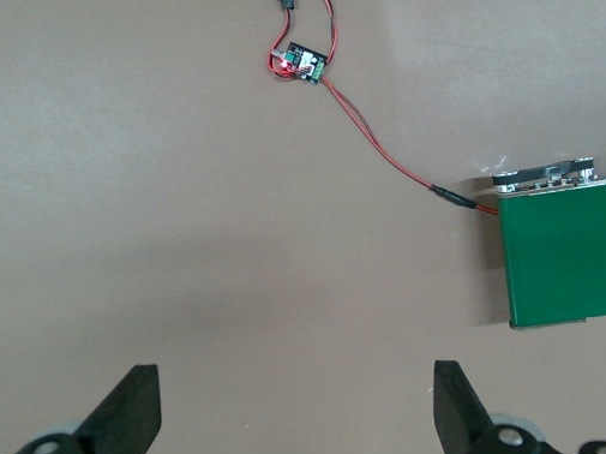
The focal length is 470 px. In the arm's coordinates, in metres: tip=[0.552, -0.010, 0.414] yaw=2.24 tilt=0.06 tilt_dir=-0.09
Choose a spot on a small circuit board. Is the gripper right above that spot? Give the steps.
Small circuit board: at (305, 60)
Going straight down, the gripper lands at: (335, 201)
Error right in the image ≈ -0.032 m
Error up in the image ≈ 0.171 m
Image right, in the arm's axes = (cos(yaw), sin(yaw)) = (cos(2.24), sin(2.24)) = (-0.620, 0.784)
Image up, in the arm's axes = (-sin(yaw), cos(yaw)) = (-0.784, -0.620)
Move = error right × image right + error up × image up = -0.032 × (-0.620, 0.784) + 0.171 × (-0.784, -0.620) = (-0.114, -0.131) m
Goal = tip + move = (0.552, -0.010) + (-0.114, -0.131) = (0.438, -0.141) m
Length of the move = √((-0.114)² + (-0.131)²) = 0.174 m
Lined up (within 0.02 m)? 0.174 ≥ 0.02, so no
